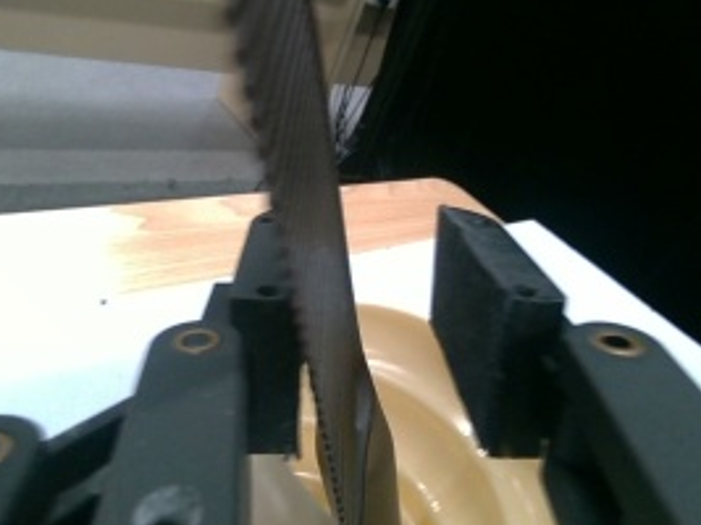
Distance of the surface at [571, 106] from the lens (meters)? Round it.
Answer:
1.17m
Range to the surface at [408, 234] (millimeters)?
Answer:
463mm
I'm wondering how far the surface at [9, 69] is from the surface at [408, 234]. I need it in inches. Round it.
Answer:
75in
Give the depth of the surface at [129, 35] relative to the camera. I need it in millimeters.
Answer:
1354mm
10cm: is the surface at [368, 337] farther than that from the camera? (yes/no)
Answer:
yes
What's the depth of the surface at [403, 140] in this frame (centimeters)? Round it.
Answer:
146cm
